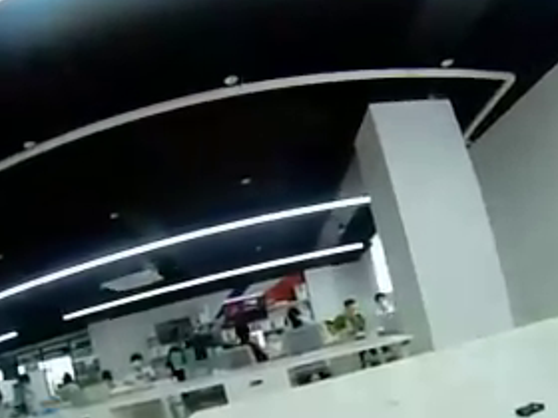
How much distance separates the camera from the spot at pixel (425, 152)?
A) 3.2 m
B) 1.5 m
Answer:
A) 3.2 m
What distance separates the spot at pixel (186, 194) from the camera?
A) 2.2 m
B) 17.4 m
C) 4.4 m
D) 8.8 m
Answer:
C) 4.4 m
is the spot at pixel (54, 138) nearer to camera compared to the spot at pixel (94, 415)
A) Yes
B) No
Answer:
B) No
